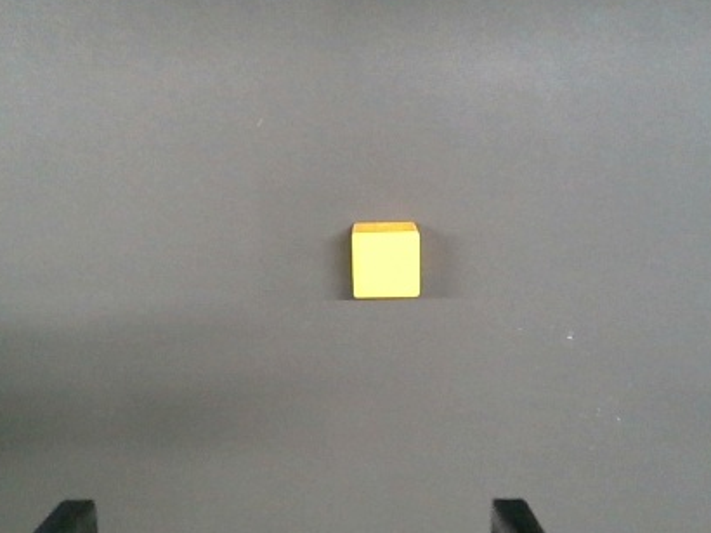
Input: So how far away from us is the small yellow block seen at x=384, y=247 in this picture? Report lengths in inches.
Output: 19.6
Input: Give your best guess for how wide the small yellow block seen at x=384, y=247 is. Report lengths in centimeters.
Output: 4.9
